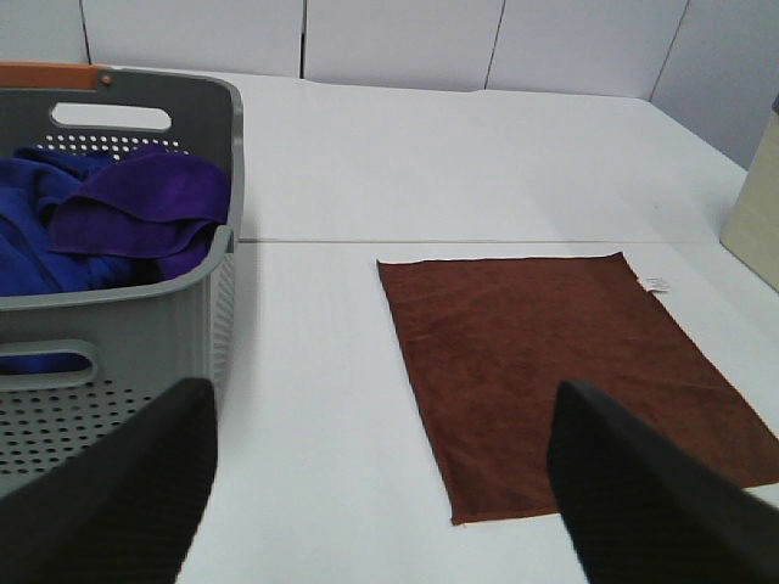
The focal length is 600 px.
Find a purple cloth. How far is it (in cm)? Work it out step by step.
Pixel: (158, 203)
Edge pixels: (129, 256), (156, 148)
Span in pixels = sqrt((156 - 129)^2 + (256 - 148)^2) = 111 px
Actual span: about 10.3 cm
Depth = focal length * actual span / span in pixels = 600 * 10.3 / 111 = 55.7 cm
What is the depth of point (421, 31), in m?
1.137
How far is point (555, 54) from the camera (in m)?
1.214
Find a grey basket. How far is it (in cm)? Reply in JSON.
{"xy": [152, 335], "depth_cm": 35.6}
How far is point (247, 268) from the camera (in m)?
0.670
